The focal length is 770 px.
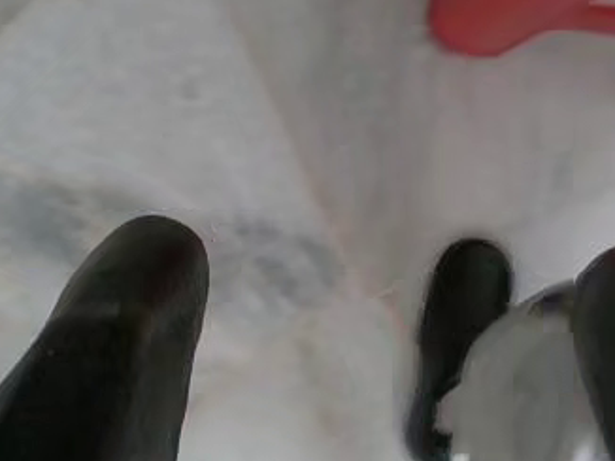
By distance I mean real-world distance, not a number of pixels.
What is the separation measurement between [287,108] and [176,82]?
88mm

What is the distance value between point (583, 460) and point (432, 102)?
0.383 metres

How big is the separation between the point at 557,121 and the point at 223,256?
28.7 centimetres

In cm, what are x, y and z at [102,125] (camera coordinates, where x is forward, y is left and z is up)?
(59.3, 15.7, 8.0)

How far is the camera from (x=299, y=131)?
59.8 centimetres

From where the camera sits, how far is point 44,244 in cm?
59.7

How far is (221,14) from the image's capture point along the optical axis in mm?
590

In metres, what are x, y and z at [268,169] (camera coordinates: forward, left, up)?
(0.600, 0.031, 0.048)

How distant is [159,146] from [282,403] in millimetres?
225

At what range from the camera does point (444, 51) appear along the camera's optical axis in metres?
0.598

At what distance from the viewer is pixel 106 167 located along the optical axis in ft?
1.951

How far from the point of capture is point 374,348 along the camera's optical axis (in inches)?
24.09

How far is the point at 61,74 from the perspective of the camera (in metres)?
0.589

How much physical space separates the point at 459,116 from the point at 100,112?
279 mm

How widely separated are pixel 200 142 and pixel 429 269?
20.6 cm

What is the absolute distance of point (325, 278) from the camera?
1.992ft

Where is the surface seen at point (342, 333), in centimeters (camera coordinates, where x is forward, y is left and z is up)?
(61.0, -2.8, -8.2)

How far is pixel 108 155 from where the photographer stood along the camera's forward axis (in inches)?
23.40
